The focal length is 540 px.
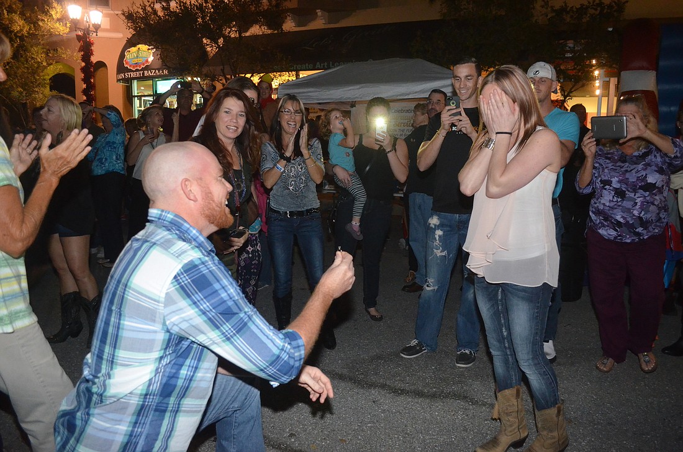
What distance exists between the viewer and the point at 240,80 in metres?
4.79

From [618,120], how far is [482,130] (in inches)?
44.6

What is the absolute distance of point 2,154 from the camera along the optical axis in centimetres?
236

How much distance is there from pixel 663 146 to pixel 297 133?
112 inches

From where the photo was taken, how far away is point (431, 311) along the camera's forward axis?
4566 millimetres

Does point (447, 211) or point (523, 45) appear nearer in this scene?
point (447, 211)

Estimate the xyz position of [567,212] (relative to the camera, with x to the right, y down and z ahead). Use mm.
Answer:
(2493, -154, 6016)

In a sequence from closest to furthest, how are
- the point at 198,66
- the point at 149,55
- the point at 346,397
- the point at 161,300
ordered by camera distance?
the point at 161,300, the point at 346,397, the point at 198,66, the point at 149,55

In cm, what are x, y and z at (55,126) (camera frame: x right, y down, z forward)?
(-246, -86, 469)

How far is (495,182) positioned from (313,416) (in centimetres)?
204

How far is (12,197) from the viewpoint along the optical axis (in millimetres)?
2328

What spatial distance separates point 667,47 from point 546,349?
6039mm

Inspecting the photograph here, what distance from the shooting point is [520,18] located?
495 inches

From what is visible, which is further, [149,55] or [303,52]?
[149,55]

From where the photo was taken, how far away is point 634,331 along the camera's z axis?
14.7ft

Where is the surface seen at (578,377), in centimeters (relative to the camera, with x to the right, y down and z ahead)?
(189, 120, 434)

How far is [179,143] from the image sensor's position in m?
2.18

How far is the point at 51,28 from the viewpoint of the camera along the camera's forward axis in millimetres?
19938

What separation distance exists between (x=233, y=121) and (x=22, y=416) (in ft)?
7.16

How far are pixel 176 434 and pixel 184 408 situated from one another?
0.10 m

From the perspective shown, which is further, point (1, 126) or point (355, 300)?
point (355, 300)

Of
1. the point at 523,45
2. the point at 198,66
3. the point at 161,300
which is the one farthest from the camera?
the point at 198,66

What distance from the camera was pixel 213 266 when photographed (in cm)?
187
